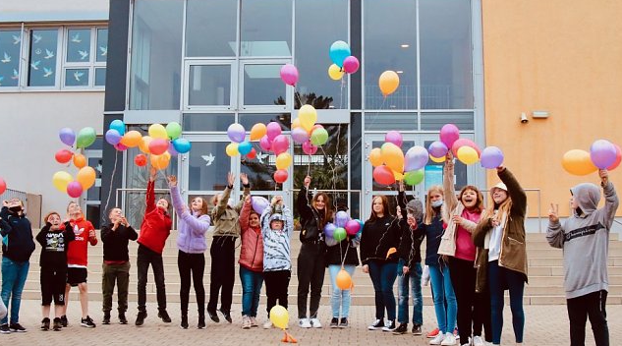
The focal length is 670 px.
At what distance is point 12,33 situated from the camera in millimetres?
21964

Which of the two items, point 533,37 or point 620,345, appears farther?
point 533,37

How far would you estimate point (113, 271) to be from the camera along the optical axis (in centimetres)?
962

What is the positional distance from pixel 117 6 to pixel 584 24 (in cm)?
1216

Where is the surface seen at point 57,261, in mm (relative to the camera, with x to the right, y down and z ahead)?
(-3426, 1202, 8998)

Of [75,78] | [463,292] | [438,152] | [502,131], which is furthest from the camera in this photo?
[75,78]

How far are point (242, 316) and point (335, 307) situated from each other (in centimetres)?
139

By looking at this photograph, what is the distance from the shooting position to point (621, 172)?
54.7 ft

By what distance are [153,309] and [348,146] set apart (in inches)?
292

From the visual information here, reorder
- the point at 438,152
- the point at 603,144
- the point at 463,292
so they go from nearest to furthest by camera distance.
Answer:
1. the point at 603,144
2. the point at 463,292
3. the point at 438,152

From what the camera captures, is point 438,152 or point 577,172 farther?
point 438,152

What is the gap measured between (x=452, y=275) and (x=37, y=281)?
9.22 m

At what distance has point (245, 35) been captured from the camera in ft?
59.4

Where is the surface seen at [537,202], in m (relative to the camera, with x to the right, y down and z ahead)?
(5.46, 0.72, 16.44)

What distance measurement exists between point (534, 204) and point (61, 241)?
11.5m

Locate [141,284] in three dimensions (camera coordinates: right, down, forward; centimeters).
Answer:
(-243, 159, 955)

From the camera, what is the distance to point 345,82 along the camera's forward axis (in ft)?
57.8

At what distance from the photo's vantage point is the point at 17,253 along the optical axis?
8.69 m

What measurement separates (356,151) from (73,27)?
10.9m

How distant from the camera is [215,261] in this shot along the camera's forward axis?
9425mm

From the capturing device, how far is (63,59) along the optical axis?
2167 centimetres

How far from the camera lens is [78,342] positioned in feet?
25.9

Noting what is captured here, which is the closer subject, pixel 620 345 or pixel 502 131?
pixel 620 345
